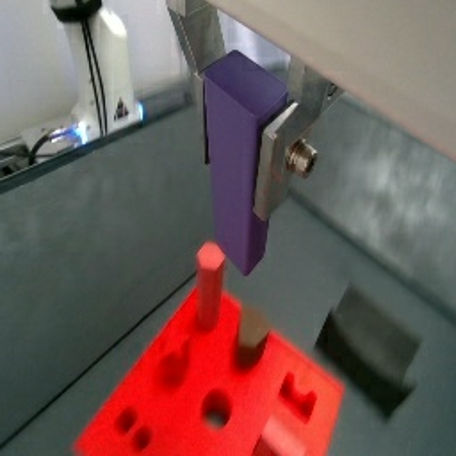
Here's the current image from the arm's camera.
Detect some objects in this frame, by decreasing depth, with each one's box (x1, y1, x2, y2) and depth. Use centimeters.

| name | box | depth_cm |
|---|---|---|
| black curved block | [317, 287, 420, 417] | 44.5 |
| red board with holes | [75, 290, 342, 456] | 33.8 |
| pink block | [196, 242, 224, 330] | 32.8 |

